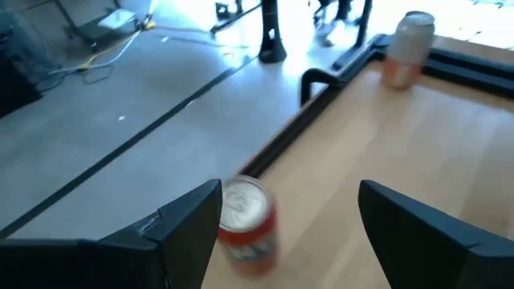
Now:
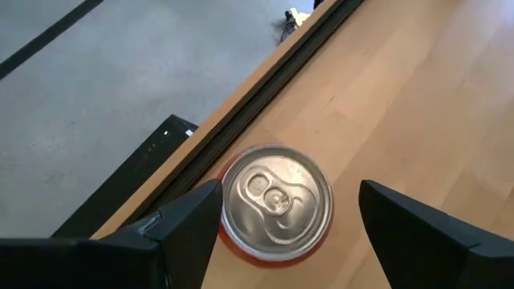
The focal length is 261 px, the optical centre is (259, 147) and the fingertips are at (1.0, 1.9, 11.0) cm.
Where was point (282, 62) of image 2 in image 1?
[274, 142]
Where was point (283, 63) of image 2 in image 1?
[274, 143]
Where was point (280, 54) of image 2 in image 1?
[274, 137]
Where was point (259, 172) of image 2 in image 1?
[234, 191]
